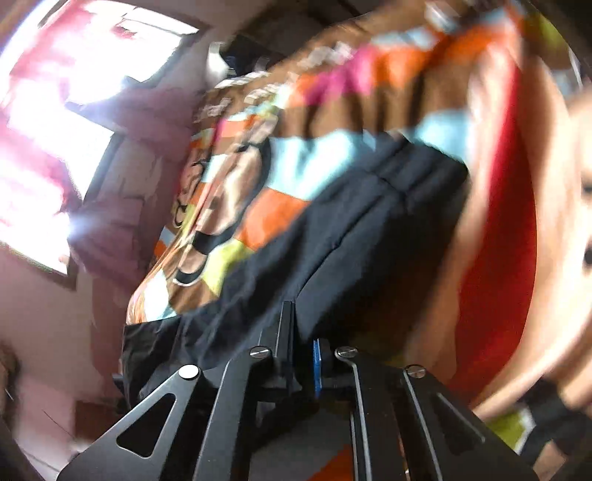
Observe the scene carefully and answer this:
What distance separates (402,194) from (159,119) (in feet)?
4.165

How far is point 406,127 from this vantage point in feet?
0.496

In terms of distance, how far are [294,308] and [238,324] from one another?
0.063 metres

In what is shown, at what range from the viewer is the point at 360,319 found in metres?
0.108

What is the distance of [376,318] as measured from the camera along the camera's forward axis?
4.19 inches

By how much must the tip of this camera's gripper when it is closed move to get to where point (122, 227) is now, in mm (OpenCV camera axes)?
(-907, -156, 783)

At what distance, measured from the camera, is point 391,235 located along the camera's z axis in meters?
0.101

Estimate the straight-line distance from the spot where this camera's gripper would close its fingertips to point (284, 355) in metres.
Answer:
0.053

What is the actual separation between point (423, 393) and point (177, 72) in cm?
153.2

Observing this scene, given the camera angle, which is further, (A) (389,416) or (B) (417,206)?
(B) (417,206)

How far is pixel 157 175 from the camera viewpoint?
3.178ft

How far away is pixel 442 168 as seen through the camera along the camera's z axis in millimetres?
104

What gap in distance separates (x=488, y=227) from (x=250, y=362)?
0.394 feet

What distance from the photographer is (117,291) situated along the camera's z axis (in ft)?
2.957

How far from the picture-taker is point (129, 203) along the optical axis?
92.4 centimetres

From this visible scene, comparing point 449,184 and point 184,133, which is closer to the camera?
point 449,184

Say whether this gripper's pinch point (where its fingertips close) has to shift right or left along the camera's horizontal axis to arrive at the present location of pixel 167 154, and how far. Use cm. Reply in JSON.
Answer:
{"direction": "left", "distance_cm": 67.9}

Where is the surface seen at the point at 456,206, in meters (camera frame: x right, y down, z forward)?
(0.085, -0.024, 0.101)

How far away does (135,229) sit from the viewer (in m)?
0.953

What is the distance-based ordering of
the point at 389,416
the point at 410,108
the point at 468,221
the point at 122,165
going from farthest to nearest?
the point at 122,165
the point at 410,108
the point at 468,221
the point at 389,416

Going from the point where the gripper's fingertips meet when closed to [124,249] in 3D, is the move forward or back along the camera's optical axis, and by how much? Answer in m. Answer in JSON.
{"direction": "forward", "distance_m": 0.792}

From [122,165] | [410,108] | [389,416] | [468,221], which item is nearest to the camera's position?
[389,416]

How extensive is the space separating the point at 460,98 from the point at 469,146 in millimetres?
56

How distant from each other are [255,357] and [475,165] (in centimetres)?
14.8

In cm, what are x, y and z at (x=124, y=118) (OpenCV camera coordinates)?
(-91.3, -69.6, 77.5)

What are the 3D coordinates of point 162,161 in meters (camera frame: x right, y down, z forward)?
(-0.702, -0.464, 0.959)

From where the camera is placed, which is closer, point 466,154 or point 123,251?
point 466,154
